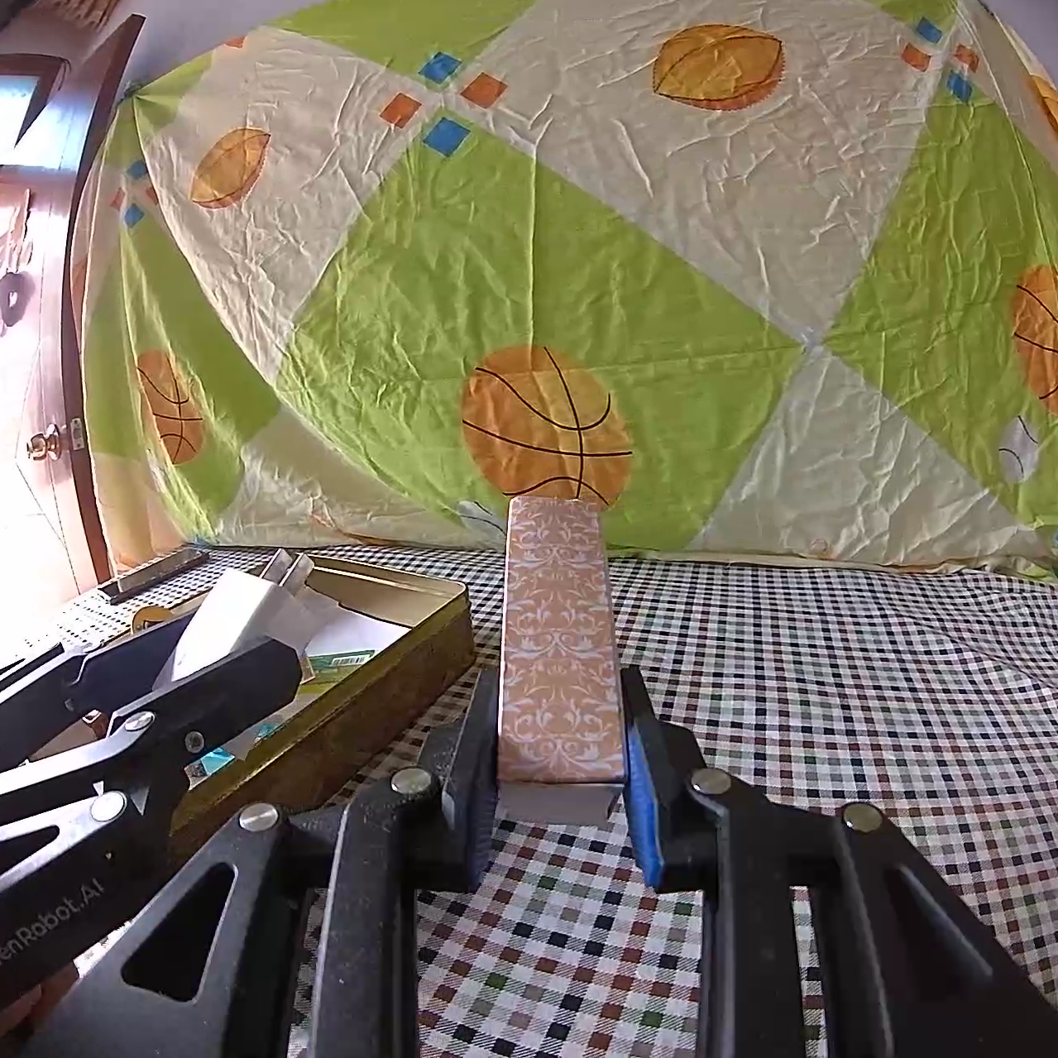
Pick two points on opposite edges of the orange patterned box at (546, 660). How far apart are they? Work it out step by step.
Real size ≈ 2.4 cm
Edge pixels: (500, 660), (618, 660)
Size in the image = 618 − 500 = 118 px
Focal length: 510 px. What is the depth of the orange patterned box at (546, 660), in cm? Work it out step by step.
Distance from the camera = focal length × real size ÷ size in the image = 510 × 2.4 ÷ 118 = 10.4 cm
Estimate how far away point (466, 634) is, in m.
0.32
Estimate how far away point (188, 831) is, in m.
0.13
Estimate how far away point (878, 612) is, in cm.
34.9
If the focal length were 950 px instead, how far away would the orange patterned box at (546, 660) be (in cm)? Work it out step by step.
Distance from the camera = focal length × real size ÷ size in the image = 950 × 2.4 ÷ 118 = 19.3 cm
